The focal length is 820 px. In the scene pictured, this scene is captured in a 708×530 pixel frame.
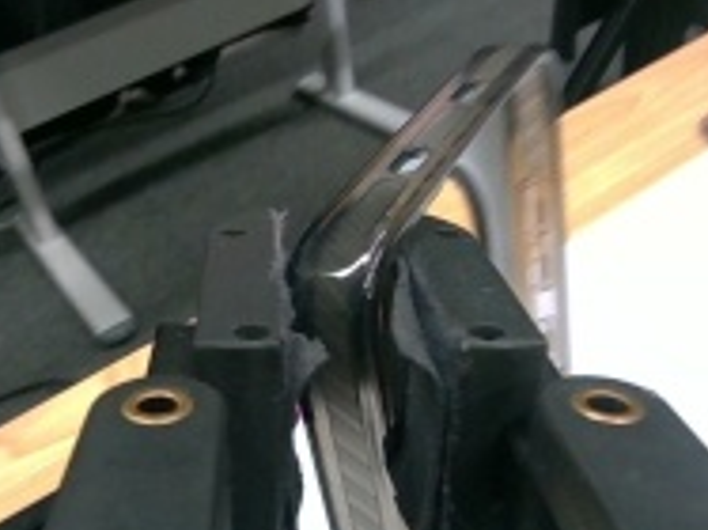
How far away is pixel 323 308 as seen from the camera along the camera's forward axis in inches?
3.69

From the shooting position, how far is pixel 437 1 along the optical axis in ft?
7.679

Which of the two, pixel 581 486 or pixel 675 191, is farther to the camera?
pixel 675 191

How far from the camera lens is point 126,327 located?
4.561 ft

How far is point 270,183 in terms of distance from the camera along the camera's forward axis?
171.4 centimetres

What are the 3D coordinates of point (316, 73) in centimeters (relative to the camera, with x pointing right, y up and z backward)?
(-9.5, 45.0, -197.8)

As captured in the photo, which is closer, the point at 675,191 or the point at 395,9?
the point at 675,191

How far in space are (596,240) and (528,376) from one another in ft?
0.975

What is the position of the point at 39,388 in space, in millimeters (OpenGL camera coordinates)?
(-531, -207, -1332)

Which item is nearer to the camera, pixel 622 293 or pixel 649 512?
pixel 649 512

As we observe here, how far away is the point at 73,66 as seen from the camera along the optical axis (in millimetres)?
1553

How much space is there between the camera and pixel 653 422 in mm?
76

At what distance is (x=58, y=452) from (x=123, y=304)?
1165 millimetres

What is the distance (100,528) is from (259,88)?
6.832ft

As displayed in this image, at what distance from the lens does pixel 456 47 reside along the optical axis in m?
2.088

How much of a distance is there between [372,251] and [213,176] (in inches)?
67.52

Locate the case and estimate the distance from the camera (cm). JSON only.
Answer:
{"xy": [380, 210], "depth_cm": 10.2}

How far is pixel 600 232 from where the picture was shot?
372 millimetres
